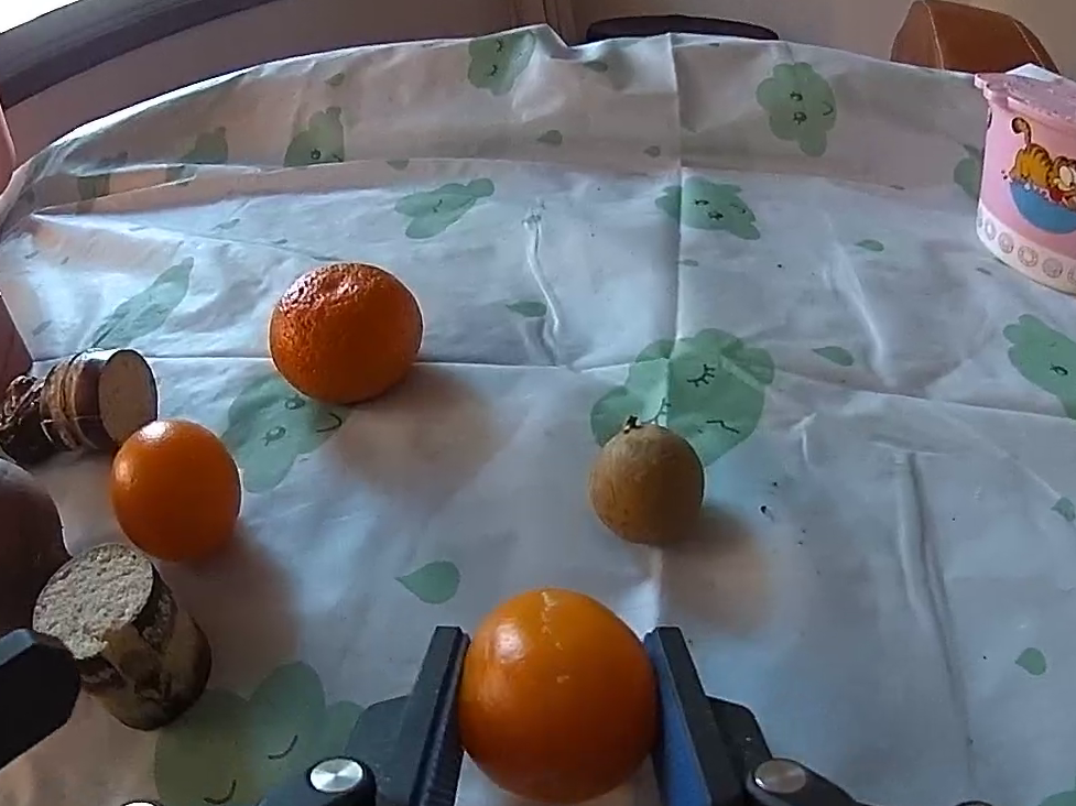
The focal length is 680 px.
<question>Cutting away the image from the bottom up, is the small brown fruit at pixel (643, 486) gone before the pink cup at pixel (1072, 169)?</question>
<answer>yes</answer>
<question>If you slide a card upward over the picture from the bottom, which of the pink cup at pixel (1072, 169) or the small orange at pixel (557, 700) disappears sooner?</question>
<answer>the small orange</answer>
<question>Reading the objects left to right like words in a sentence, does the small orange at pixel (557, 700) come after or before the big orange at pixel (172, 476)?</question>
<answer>after</answer>
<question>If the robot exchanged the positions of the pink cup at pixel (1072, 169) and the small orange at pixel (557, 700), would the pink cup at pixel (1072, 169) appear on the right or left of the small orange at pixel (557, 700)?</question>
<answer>left</answer>
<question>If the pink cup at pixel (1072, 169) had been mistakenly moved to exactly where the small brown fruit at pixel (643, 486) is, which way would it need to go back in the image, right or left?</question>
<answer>right</answer>
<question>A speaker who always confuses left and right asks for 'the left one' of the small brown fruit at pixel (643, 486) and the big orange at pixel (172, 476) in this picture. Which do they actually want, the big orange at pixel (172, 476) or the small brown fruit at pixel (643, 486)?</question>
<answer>the small brown fruit</answer>
